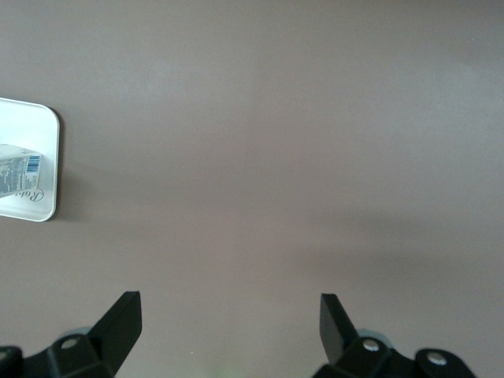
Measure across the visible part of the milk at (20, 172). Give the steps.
Actual span ≈ 7.8 cm
Endpoints: (20, 148), (20, 191)
Apparent span = 191 − 148 = 43 px
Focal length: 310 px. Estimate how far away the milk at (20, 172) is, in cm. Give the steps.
Distance = focal length × actual span / apparent span = 310 × 7.8 / 43 = 56.2 cm
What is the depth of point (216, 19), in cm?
51.1
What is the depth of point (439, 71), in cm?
51.2
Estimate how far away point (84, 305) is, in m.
0.623
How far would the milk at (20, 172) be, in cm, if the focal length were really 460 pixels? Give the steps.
Distance = focal length × actual span / apparent span = 460 × 7.8 / 43 = 83.4 cm
